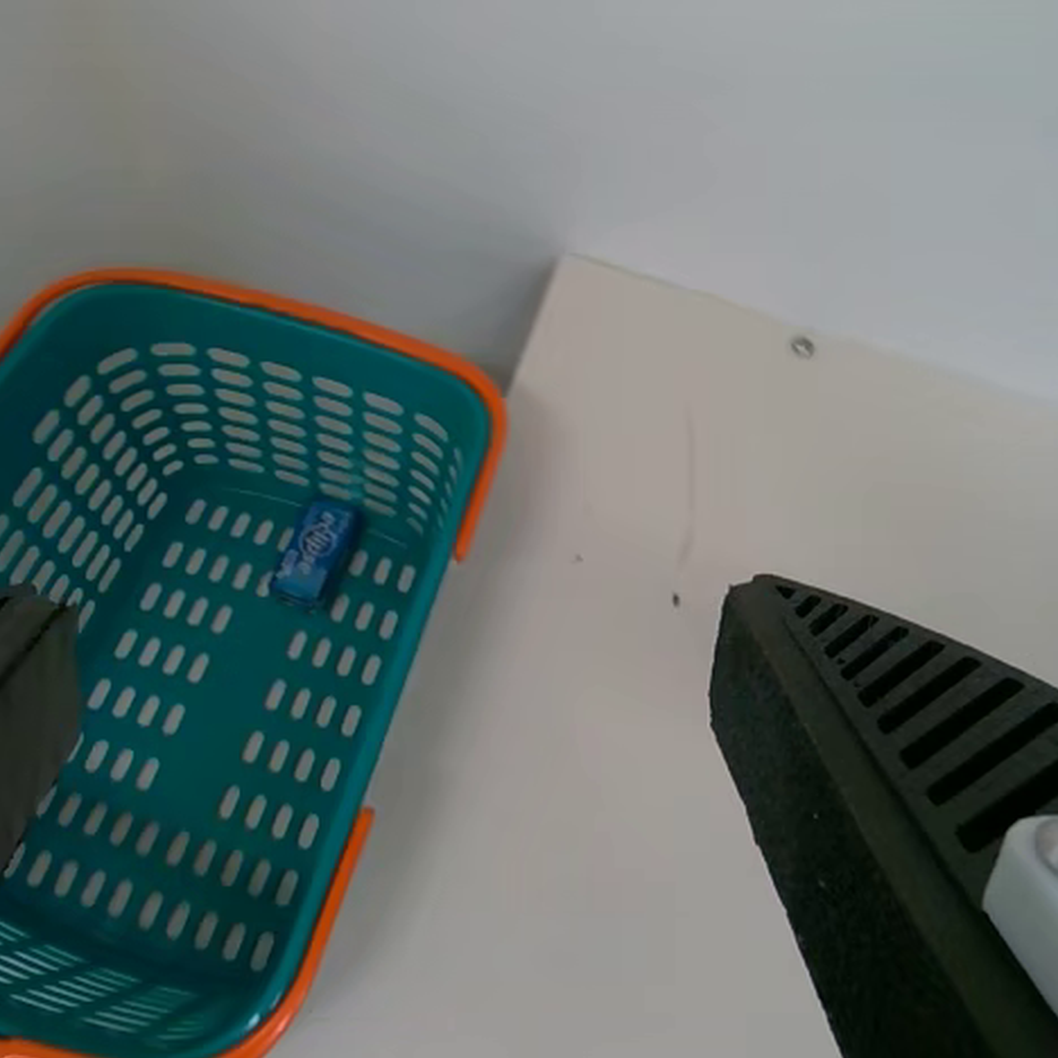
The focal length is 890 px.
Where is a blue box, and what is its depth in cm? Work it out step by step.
Pixel: (319, 552)
Edge pixels: (294, 601), (340, 503)
Span in the image = √((340 − 294)² + (601 − 503)²) = 108 px
True span ≈ 8.0 cm
Distance = focal length × true span ÷ span in the image = 890 × 8.0 ÷ 108 = 65.9 cm
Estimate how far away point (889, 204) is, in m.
0.492
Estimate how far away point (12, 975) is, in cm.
41.4
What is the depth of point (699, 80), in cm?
46.9
